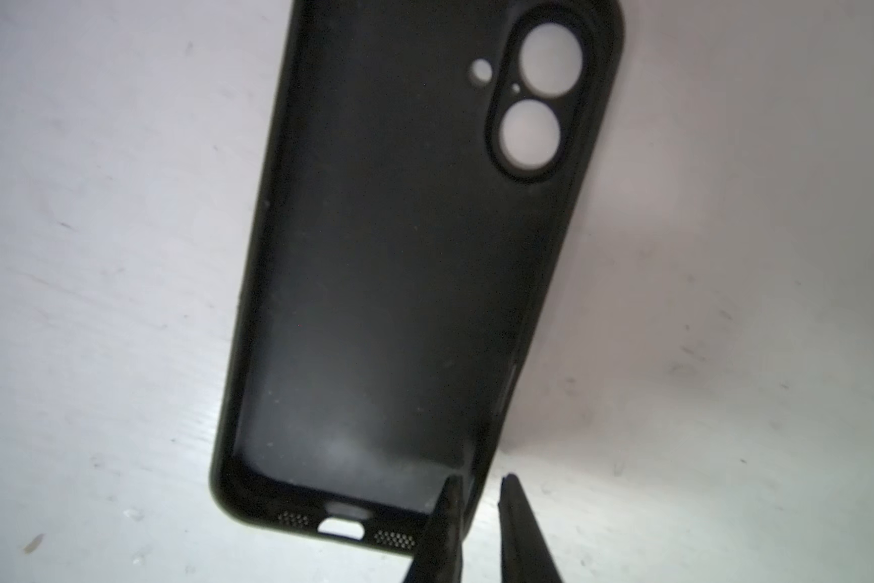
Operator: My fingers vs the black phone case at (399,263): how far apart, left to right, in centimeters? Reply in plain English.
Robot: 2.2 centimeters left to line up with the black phone case.
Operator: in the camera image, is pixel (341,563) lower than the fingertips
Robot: Yes.
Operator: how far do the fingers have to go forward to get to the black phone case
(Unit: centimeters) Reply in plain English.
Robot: 2.7 centimeters along the approach axis.
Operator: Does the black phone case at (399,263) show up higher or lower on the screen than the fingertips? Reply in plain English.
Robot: The black phone case at (399,263) is higher in the frame.
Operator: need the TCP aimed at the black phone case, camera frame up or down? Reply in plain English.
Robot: It's up.
